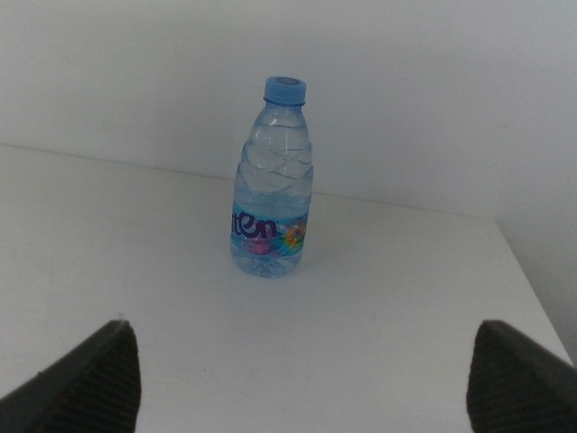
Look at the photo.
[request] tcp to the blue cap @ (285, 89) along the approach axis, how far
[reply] 12.0 in
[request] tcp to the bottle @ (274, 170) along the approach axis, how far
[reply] 12.1 in
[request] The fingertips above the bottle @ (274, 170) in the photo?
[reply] no
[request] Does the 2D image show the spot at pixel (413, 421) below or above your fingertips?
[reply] below
